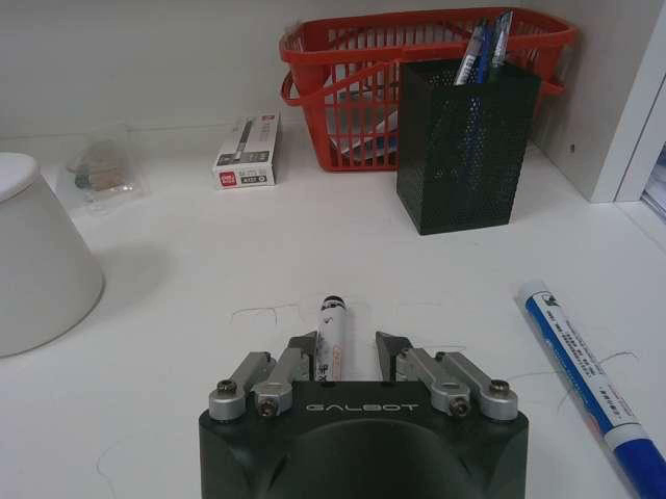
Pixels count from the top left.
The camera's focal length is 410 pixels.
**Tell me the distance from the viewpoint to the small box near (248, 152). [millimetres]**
That's 406 millimetres.

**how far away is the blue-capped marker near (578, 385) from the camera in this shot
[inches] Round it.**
Close to 7 inches.

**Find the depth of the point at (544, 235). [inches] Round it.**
The camera is 12 inches from the point at (544, 235).

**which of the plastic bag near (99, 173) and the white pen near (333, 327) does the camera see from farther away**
The plastic bag, I'd say.

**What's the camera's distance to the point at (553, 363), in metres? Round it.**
It's roughly 0.21 metres from the lens.

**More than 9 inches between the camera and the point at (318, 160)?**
yes

